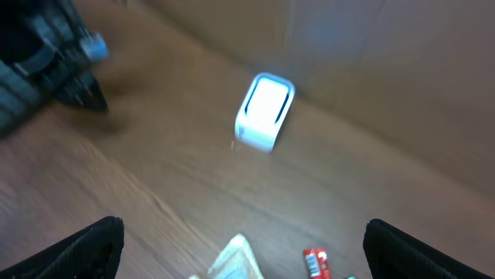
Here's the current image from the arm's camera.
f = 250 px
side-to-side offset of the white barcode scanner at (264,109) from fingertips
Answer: Right by 3.4cm
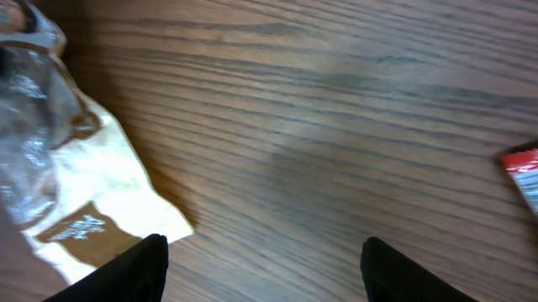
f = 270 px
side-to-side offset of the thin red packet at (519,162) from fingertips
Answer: Right by 13.0cm
